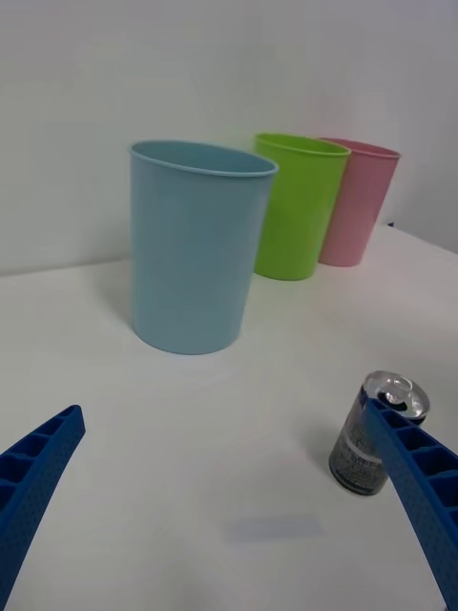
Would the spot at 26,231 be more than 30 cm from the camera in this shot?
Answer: Yes.
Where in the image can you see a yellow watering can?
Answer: No yellow watering can in this image.
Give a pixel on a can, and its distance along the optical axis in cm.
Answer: 357,447, 31.1 cm
